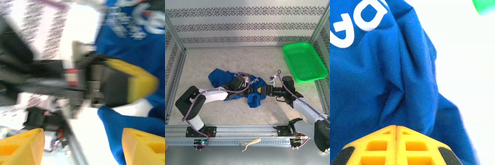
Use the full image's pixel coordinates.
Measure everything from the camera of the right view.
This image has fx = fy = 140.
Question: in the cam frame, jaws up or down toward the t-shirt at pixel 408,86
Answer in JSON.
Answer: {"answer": "up"}

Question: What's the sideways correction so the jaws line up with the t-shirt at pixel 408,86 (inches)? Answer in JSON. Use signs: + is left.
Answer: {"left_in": -0.4}

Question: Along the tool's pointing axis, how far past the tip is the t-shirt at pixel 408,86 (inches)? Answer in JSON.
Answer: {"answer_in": 1.4}

